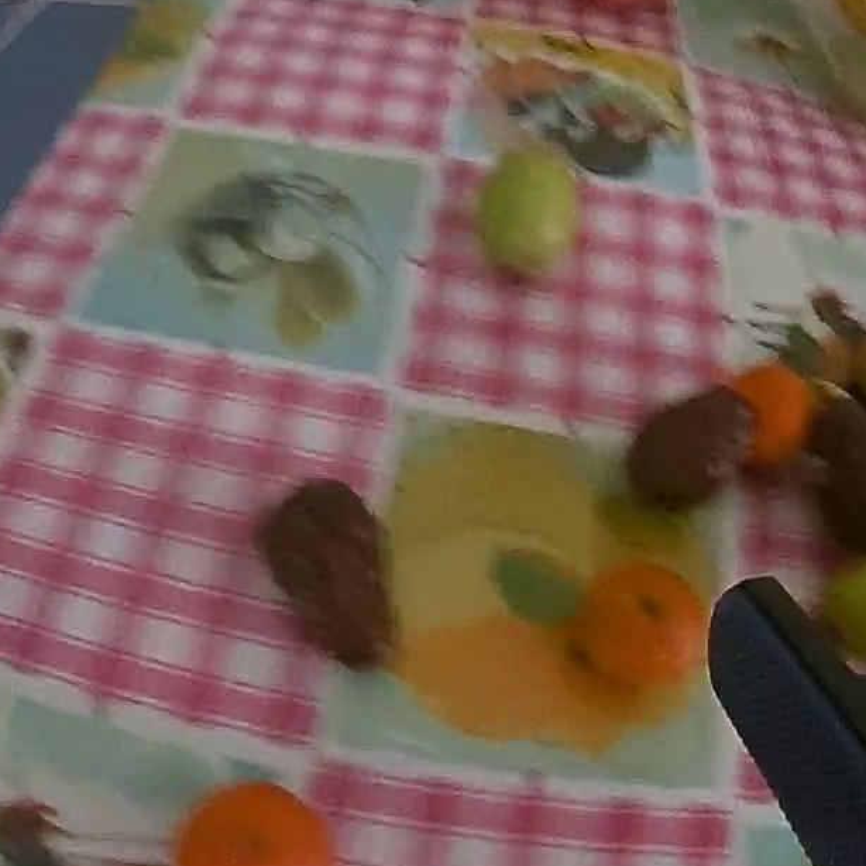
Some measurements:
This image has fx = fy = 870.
Operator: To drag the dark avocado across to the orange at pixel <254, 855>, does it go up or down in the image?
1: up 2: down
Robot: 2
Operator: Is the dark avocado slimmer than 7.5 cm?
1: Yes 2: No
Robot: 1
Operator: Considering only horizontal position, should the orange at pixel <254, 855> be moved right or left to be centred in the frame?
1: left 2: right
Robot: 2
